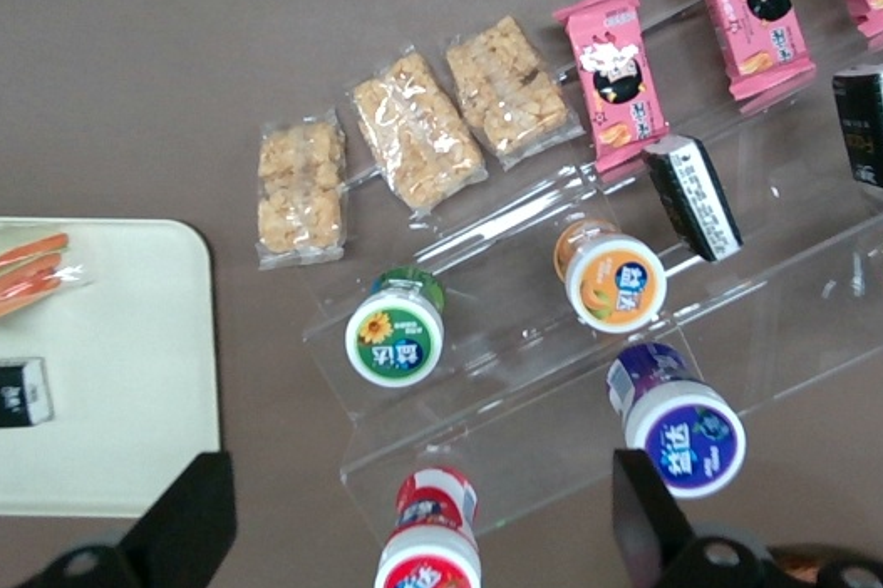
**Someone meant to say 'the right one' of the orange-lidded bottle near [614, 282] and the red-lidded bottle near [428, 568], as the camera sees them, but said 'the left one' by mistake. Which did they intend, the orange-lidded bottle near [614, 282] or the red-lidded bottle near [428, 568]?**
The orange-lidded bottle

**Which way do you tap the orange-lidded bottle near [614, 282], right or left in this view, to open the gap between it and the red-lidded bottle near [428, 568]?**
Right

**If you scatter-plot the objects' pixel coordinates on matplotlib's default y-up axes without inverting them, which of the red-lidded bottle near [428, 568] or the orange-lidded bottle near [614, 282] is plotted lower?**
The orange-lidded bottle

